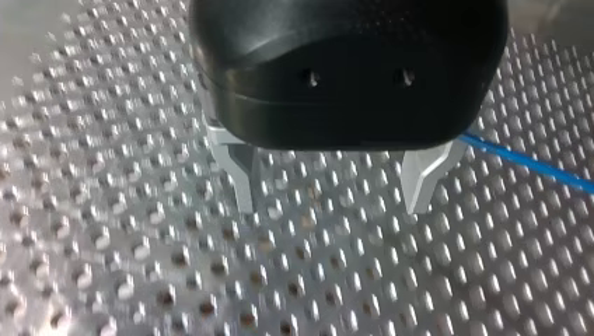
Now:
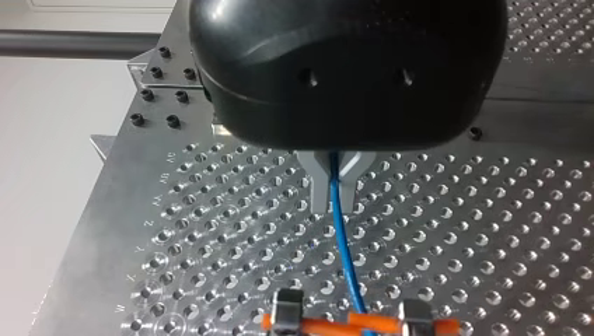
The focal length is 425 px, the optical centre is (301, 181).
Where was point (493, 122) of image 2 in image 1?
out of view
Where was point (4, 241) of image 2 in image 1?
out of view
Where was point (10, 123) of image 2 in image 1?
out of view
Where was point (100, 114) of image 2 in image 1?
out of view
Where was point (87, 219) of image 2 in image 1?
out of view
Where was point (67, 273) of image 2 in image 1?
out of view
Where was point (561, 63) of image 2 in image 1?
out of view
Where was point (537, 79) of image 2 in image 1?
out of view
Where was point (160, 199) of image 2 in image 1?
out of view
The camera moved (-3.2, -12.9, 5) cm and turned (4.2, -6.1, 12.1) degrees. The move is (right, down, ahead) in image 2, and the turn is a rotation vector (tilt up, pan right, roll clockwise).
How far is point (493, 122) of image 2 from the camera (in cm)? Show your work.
Same point in image 1: out of view, so can't triangulate
Depth ≈ 34.7 cm
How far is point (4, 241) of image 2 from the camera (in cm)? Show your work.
Same point in image 1: out of view, so can't triangulate
Depth ≈ 117.1 cm
